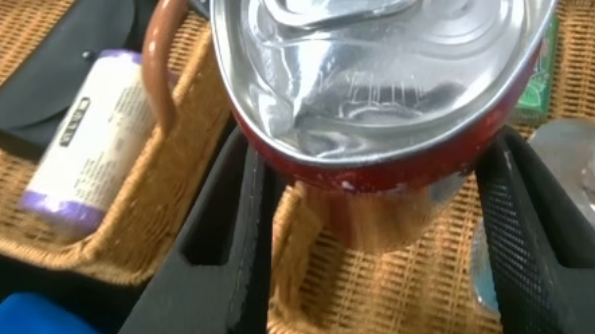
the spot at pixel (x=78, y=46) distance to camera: 36.0 centimetres
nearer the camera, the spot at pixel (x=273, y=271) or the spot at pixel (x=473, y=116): the spot at pixel (x=473, y=116)
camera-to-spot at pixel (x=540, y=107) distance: 26.7 centimetres
